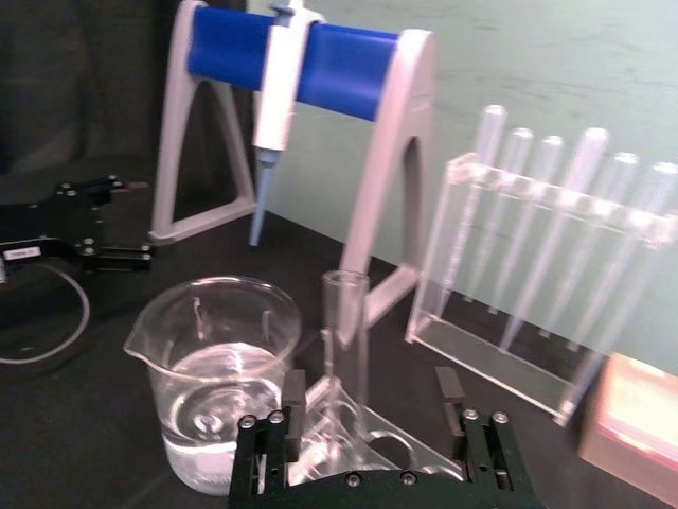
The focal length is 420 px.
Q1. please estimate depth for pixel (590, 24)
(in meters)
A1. 0.558m

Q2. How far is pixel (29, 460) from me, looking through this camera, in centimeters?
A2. 28.9cm

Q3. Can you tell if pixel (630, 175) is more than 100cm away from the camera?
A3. No

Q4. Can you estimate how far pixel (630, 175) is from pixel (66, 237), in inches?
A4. 27.8in

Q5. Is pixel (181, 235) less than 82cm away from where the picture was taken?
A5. Yes

